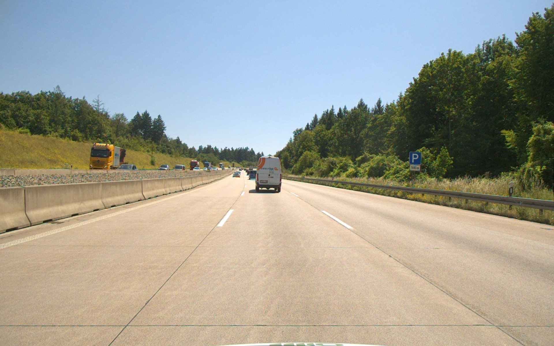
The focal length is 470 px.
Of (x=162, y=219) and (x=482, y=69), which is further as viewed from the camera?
(x=482, y=69)

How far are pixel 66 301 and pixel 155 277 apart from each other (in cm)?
153

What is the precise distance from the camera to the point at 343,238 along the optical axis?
1101cm

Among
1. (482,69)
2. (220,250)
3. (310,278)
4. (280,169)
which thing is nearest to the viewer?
(310,278)

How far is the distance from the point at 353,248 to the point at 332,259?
1247 millimetres

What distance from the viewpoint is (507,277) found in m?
7.05

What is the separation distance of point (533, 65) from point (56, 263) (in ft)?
165

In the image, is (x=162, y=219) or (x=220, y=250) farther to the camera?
(x=162, y=219)

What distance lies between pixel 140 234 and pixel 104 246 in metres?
1.93

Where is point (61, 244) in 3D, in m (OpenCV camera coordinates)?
(-4.58, 1.47, 9.67)

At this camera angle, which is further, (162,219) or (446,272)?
(162,219)

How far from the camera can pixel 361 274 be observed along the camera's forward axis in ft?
23.6

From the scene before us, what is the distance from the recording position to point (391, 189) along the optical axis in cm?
3507

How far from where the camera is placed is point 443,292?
6.09m

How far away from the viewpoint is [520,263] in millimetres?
8177

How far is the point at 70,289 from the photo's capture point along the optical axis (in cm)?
606

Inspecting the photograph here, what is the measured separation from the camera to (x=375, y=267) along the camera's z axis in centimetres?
772

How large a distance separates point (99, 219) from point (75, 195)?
1761mm

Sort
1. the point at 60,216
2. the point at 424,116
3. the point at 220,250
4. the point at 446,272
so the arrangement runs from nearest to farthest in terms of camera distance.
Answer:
the point at 446,272
the point at 220,250
the point at 60,216
the point at 424,116

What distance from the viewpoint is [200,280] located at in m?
6.63

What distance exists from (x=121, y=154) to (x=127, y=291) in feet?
216

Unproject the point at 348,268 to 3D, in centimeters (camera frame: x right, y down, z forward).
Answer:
(108, 152, 752)

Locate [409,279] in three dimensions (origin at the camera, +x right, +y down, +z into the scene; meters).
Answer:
(1.86, 1.51, 6.77)
